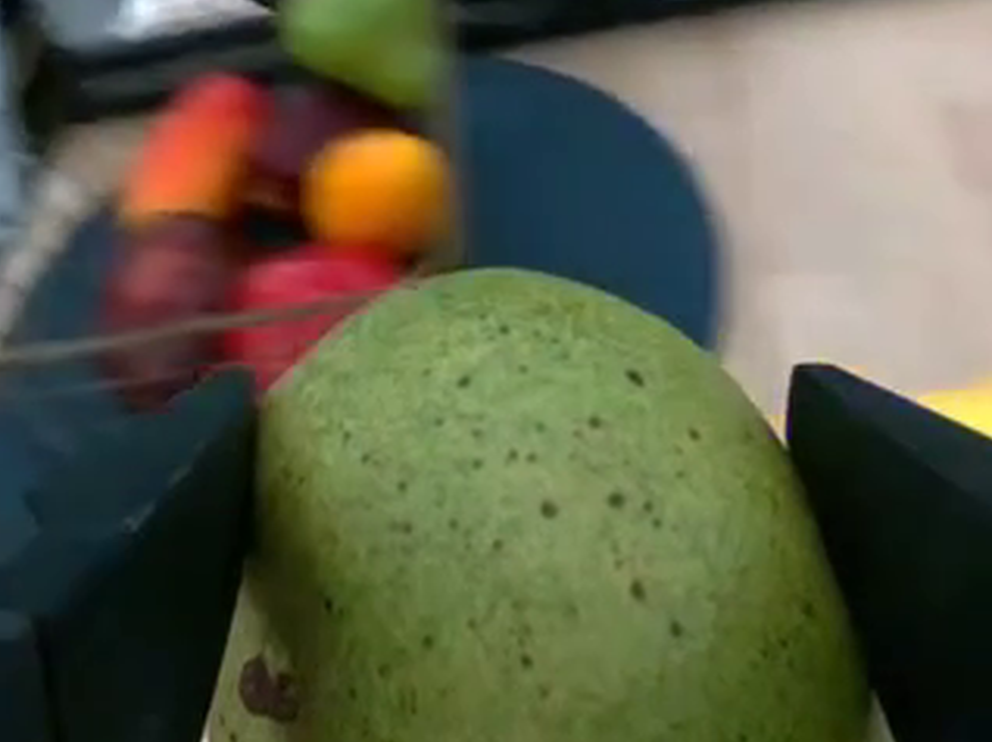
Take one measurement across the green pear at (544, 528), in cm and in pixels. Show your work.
Physical size ~ 5.1 cm
Edges: (257, 528), (815, 528)
Apparent size = 815 - 257 = 558 px
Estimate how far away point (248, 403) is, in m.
0.098
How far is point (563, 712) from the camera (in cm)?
7.6
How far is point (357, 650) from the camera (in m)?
0.083
